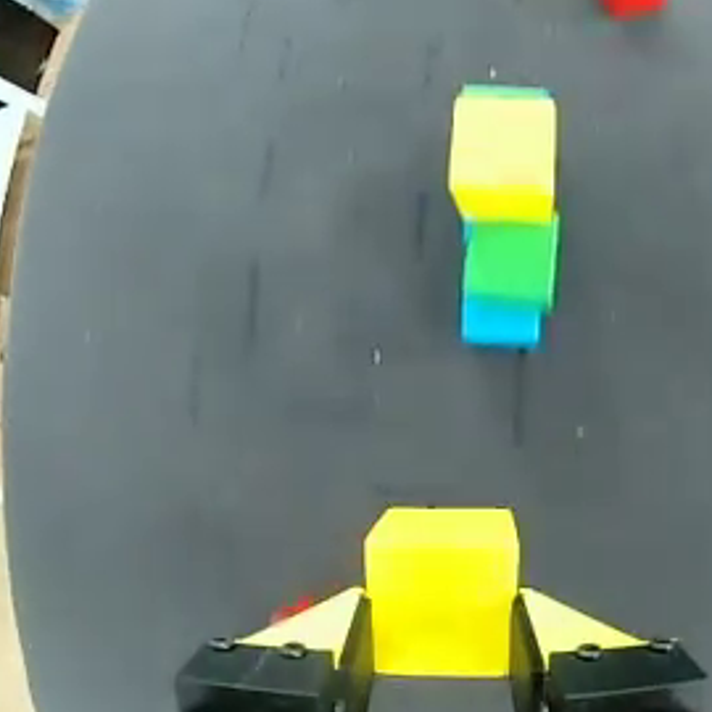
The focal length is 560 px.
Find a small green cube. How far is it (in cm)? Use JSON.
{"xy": [510, 257], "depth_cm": 17.9}
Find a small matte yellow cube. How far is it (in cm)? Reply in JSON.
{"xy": [504, 135], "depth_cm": 15.1}
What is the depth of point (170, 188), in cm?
27.4
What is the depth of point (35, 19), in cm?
108.1
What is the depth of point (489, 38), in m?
0.24
